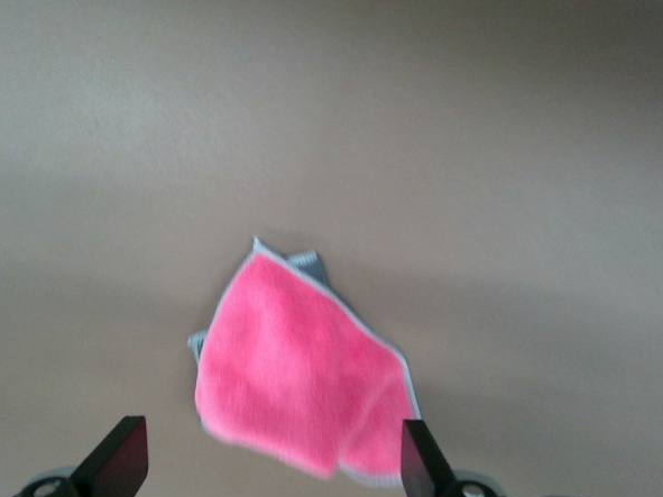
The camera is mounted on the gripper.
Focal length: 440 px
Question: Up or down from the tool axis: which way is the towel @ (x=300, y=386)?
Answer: down

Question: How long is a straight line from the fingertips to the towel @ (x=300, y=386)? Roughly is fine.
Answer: 0.11 m

